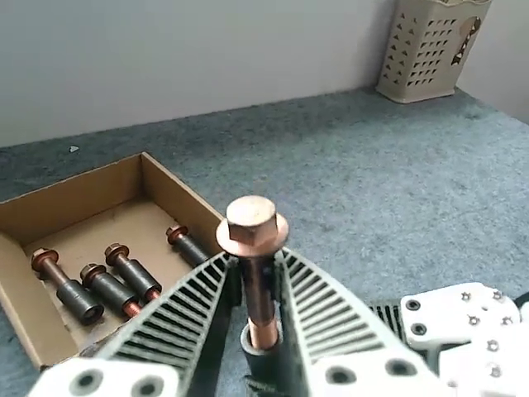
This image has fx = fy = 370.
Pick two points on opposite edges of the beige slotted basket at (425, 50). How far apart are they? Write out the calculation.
Actual span ≈ 13.7 cm
Edges: (389, 37), (467, 57)
Apparent span = √((467 - 389)² + (57 - 37)²) = 81 px
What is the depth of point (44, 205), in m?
0.312
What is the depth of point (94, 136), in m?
0.459
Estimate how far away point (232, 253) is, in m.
0.106
